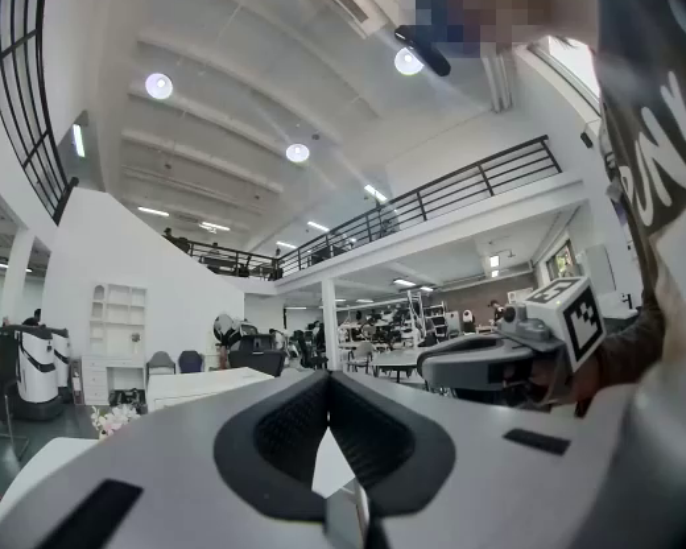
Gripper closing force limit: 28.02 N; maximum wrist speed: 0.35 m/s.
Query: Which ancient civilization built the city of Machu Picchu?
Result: Machu Picchu was built by the Inca civilization.
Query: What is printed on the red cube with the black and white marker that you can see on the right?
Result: The cube on the right is white, not red, and it has a black and white square marker pattern printed on it.
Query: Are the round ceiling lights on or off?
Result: They are on
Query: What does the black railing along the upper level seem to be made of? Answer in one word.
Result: Metal
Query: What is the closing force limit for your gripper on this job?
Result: The gripper closing force limit is 28.02 N.
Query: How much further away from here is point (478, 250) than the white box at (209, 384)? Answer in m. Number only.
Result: 3.10
